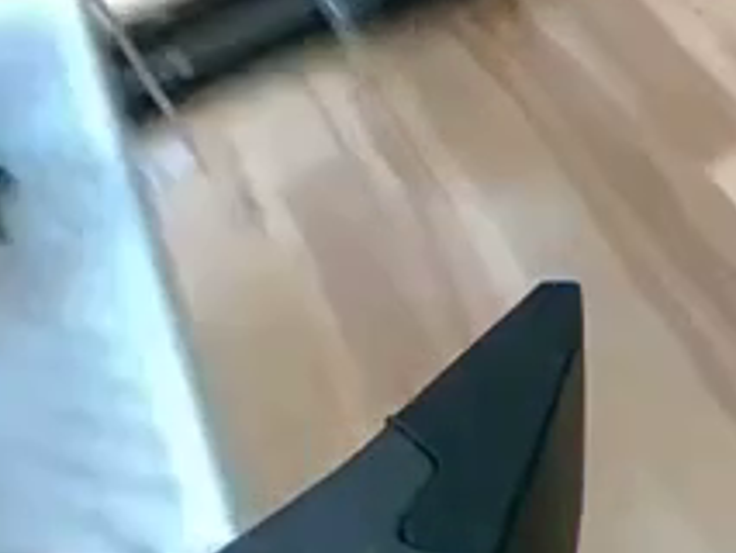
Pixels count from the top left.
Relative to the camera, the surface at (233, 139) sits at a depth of 57 cm.
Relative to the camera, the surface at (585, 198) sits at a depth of 47 cm.
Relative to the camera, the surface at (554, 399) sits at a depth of 8 cm.
